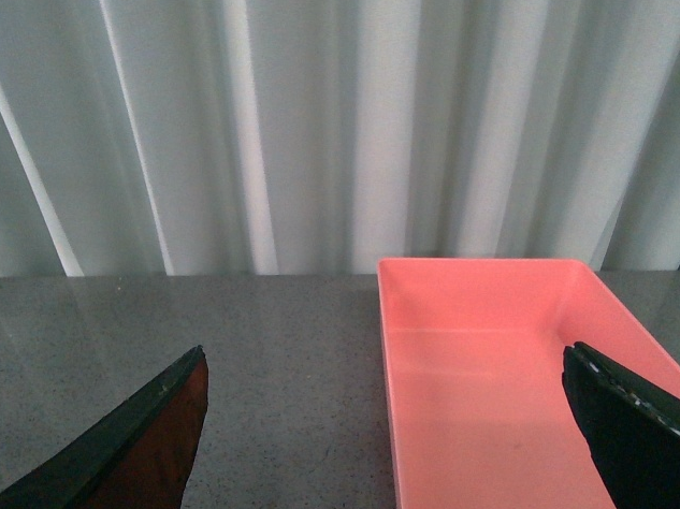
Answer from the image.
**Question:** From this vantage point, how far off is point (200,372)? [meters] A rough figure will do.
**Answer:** 0.09

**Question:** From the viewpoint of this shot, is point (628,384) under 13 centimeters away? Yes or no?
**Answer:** Yes

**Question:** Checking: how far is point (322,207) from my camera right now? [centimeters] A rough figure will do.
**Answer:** 65

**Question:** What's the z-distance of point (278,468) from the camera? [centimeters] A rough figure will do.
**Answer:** 38

